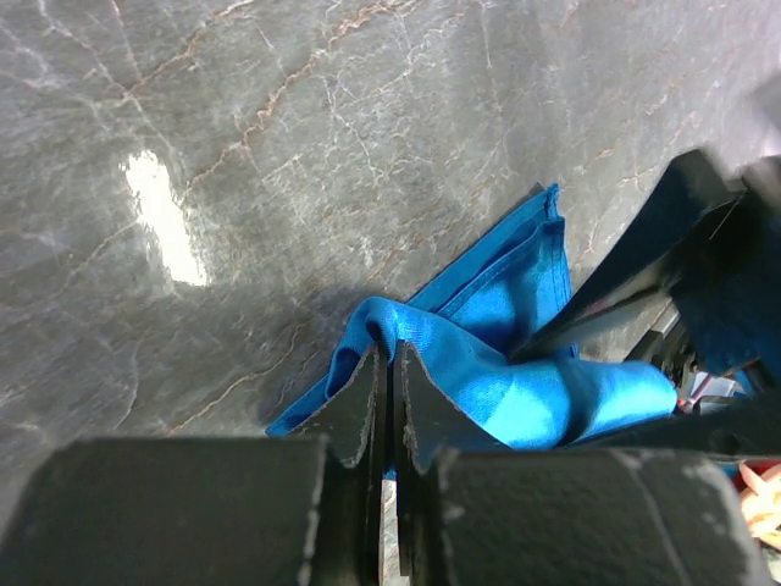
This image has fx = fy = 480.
Report fingertip-to-cloth at 505,287 range. Answer: 8.5 centimeters
